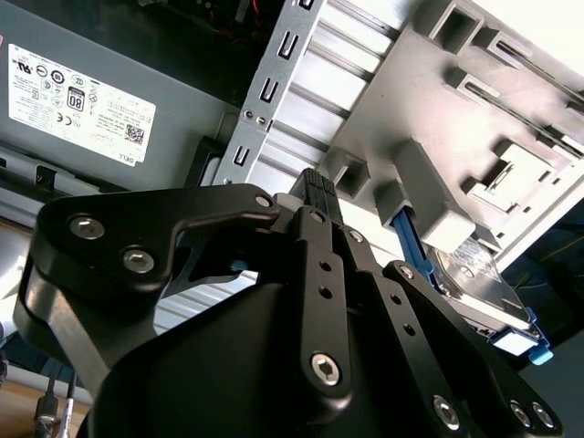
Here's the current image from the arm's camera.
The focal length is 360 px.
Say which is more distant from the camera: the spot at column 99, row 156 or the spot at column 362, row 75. The spot at column 362, row 75.
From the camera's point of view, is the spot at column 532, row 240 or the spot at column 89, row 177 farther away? The spot at column 532, row 240.
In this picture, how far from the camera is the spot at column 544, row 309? Approx. 157.6 cm.
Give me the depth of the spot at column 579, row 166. Approx. 36.5 cm.
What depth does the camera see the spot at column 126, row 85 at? Approx. 19.0 cm.
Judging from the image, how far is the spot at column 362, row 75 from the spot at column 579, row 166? Approx. 24.5 cm.
